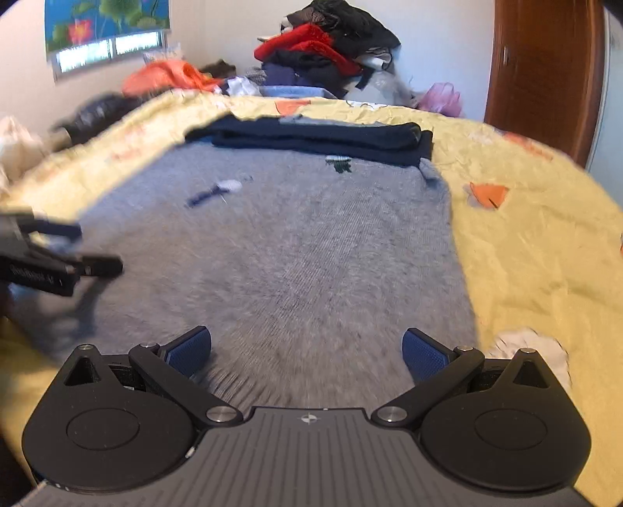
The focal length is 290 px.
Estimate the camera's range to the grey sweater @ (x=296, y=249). Approx. 21.0 cm.
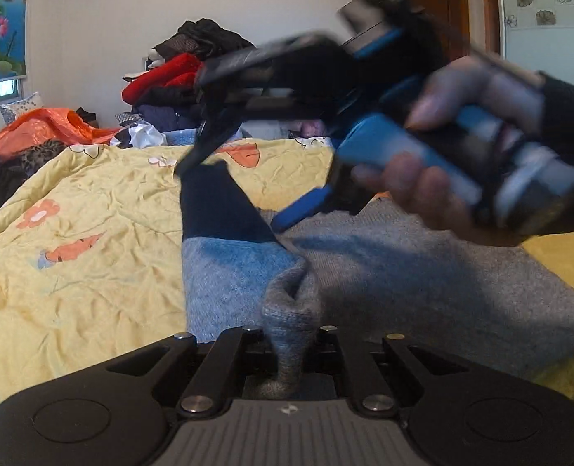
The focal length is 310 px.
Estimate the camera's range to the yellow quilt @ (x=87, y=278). Approx. 24.9 cm.
